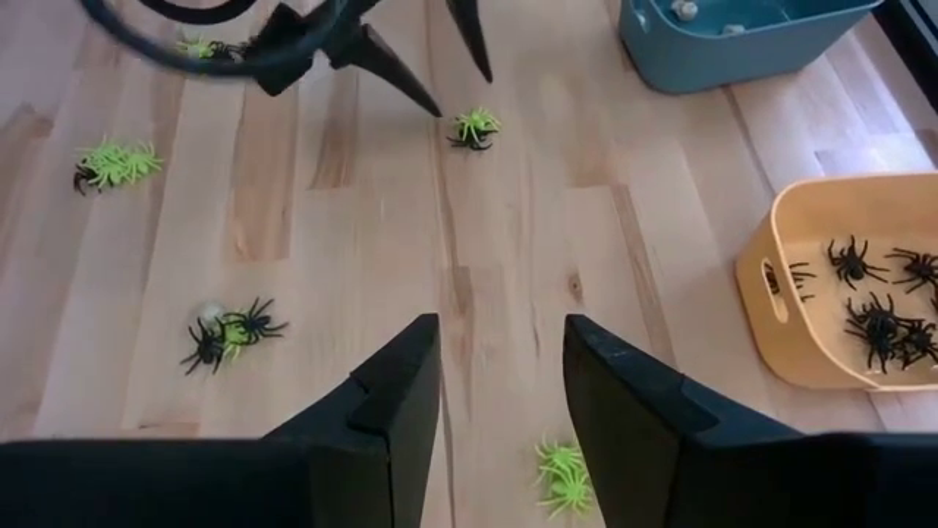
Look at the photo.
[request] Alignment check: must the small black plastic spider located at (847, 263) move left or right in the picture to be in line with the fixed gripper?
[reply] left
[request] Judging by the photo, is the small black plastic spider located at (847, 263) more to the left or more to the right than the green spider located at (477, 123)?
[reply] right
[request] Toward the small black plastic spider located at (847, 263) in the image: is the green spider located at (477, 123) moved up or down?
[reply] down
